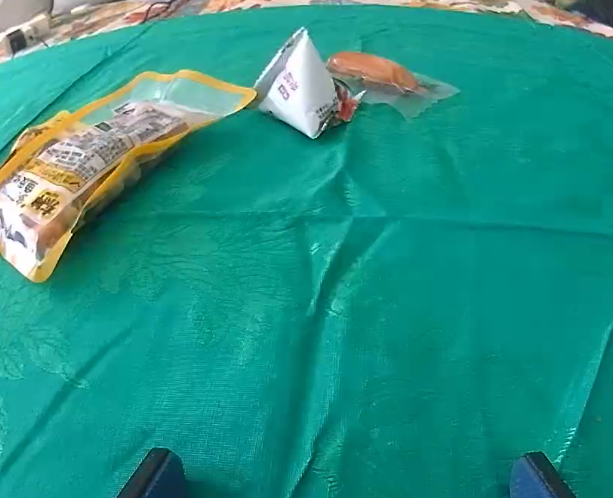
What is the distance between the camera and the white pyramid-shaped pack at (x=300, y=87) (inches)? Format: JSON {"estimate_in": 9.1}
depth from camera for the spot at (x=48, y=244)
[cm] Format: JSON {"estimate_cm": 17.1}
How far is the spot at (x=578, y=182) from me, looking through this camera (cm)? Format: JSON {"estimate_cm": 20.6}
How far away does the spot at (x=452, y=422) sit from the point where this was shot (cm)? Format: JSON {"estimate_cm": 12.0}
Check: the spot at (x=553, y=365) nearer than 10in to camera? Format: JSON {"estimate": true}
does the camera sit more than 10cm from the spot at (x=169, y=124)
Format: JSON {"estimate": true}
